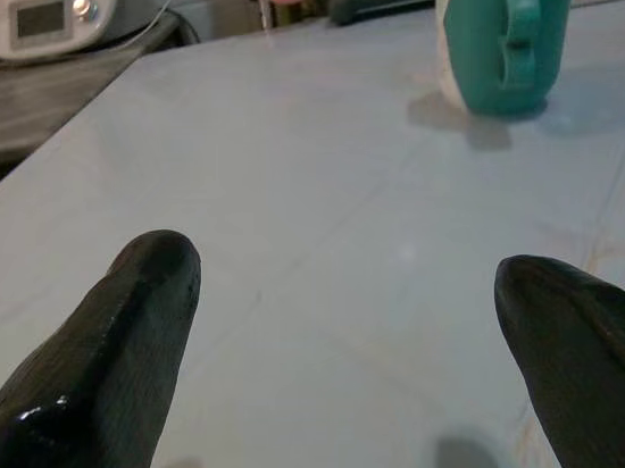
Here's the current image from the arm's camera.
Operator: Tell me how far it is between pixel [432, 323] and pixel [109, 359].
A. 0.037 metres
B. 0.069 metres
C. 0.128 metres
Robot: C.
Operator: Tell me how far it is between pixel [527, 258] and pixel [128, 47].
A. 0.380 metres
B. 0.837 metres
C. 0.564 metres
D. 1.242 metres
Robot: B.
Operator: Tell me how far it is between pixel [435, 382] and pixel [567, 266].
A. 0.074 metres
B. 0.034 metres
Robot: A.
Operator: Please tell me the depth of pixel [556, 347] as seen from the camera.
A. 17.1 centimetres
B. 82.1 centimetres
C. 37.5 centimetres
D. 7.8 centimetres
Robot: D.
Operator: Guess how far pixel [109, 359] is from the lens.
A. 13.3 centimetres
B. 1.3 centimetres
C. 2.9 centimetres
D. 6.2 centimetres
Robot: D.
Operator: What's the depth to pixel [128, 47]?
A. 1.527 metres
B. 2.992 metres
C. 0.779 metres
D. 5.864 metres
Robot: C.
